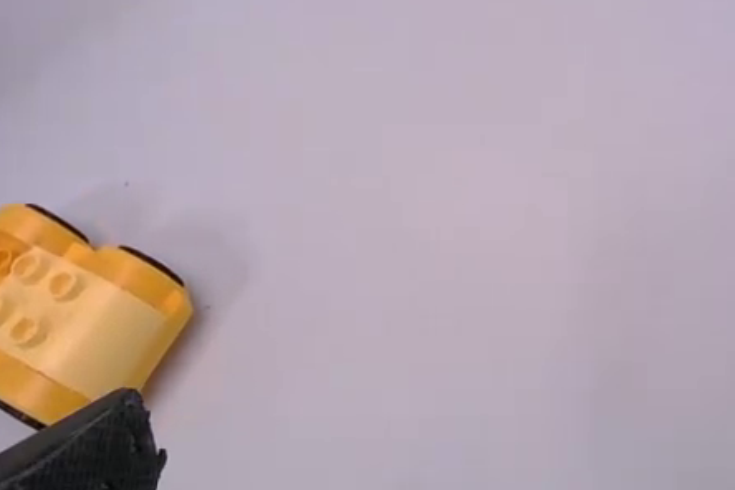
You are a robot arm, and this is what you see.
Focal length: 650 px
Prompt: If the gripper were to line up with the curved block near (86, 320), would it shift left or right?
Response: Left.

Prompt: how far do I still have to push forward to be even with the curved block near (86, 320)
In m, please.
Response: About 0.09 metres.

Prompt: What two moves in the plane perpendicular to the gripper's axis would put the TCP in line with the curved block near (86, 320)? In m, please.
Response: Left by 0.12 metres / down by 0.05 metres.

